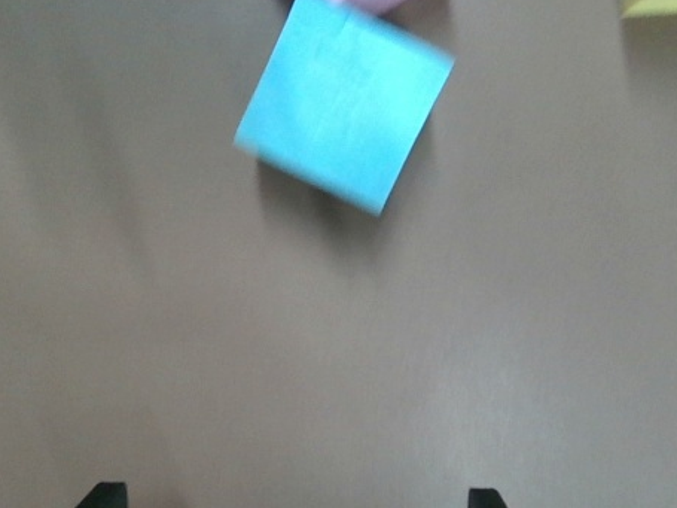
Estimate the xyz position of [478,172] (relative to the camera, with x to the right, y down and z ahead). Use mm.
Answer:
(66, -38, 275)

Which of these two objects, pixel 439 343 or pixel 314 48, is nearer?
pixel 314 48

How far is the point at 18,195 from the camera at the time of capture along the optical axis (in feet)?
0.918

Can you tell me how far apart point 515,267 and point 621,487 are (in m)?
0.129

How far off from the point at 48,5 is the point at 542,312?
0.273 m

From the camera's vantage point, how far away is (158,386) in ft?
0.943

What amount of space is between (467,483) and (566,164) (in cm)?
16.5

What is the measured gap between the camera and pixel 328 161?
218 millimetres

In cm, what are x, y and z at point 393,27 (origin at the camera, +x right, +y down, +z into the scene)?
(2.5, -10.2, 27.0)

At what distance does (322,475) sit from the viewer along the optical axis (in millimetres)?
290

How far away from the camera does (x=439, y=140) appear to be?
27.4 centimetres

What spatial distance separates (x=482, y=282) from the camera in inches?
11.00

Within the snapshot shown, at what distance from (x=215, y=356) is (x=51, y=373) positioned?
8.5 centimetres

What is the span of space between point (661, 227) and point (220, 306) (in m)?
0.215

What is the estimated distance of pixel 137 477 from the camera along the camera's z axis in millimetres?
292

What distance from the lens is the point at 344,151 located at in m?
0.217

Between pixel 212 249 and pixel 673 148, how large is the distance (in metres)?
0.222

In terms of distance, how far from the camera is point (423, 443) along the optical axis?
28.7cm

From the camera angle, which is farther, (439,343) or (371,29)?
(439,343)

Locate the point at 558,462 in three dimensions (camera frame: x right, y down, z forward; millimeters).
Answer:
(113, 107, 287)
